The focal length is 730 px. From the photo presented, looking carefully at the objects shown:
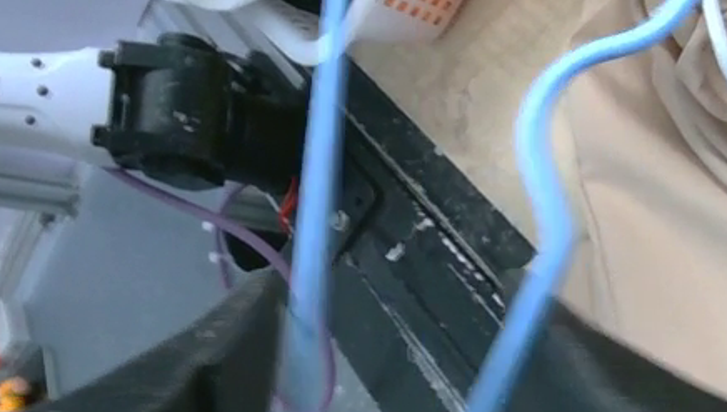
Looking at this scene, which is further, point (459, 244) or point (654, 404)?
point (459, 244)

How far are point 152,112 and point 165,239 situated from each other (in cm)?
25.1

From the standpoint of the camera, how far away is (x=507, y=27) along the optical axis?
0.434 meters

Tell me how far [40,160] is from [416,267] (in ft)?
1.640

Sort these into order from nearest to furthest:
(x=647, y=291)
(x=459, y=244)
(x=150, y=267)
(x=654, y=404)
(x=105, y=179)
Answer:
(x=654, y=404)
(x=647, y=291)
(x=459, y=244)
(x=150, y=267)
(x=105, y=179)

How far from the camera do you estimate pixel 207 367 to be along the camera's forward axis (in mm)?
96

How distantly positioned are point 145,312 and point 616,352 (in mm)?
623

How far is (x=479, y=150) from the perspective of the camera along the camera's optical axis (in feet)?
1.436

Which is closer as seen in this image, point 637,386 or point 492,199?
point 637,386

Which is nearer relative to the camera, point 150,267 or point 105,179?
point 150,267

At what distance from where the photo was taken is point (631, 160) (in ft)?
1.033

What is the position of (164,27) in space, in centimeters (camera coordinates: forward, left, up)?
(71.2, 19.3, 17.3)

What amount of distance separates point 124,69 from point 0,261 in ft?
2.264

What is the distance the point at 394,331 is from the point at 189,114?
182mm

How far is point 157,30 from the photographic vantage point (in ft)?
2.374

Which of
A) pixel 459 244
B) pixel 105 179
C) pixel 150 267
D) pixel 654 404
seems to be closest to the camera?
pixel 654 404

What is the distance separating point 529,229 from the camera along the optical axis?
406 mm

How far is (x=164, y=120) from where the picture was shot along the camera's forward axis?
1.413 feet

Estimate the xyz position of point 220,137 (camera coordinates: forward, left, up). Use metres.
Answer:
(0.453, 0.088, 0.042)

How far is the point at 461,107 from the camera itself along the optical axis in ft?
1.482

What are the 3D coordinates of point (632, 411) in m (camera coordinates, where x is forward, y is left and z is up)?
(0.076, -0.029, -0.022)

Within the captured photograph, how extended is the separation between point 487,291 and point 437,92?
134 millimetres

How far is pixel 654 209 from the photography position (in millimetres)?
319
